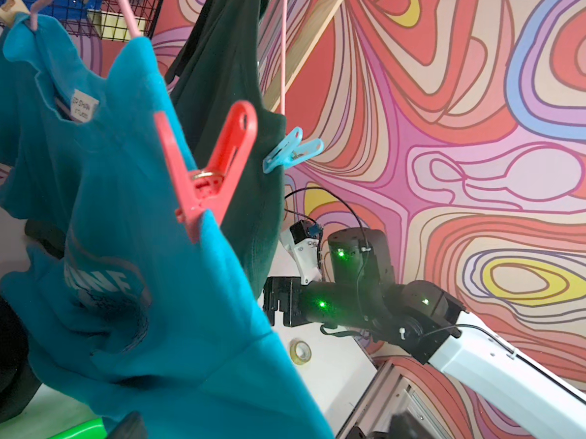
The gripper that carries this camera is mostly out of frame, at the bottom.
the light blue clothespin @ (291, 151) left-right offset from the fingertips: right by 2.4 centimeters
EE-frame vertical error the light blue clothespin @ (291, 151): up by 2.6 centimeters
forward gap from the jaw tips along the approach axis to the light blue clothespin @ (291, 151): 22.8 centimeters
